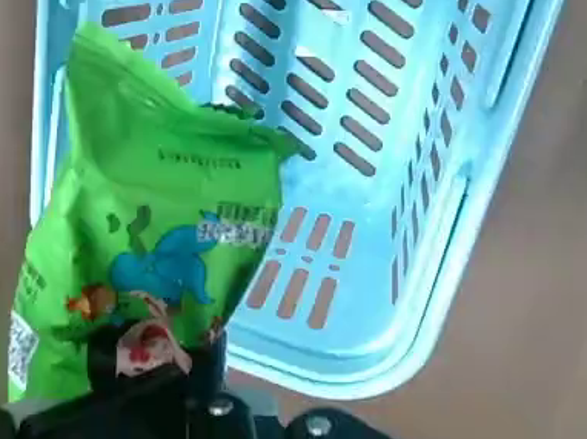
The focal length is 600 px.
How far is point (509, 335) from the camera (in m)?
0.469
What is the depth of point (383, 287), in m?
0.361
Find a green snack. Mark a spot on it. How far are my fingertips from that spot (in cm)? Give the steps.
Where the fingertips would meet: pixel (198, 355), depth ≈ 15.6 cm
Green snack: pixel (148, 240), depth ≈ 12.7 cm
Ahead = object depth - fingertip depth = 12.7 - 15.6 = -2.9 cm
Right of the fingertips ≈ -0.9 cm
Down from the fingertips ≈ -3.5 cm
Distance = √(ahead² + right² + down²) = √((-2.9)² + (-0.9)² + (-3.5)²) = 4.6 cm
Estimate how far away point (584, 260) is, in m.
0.432
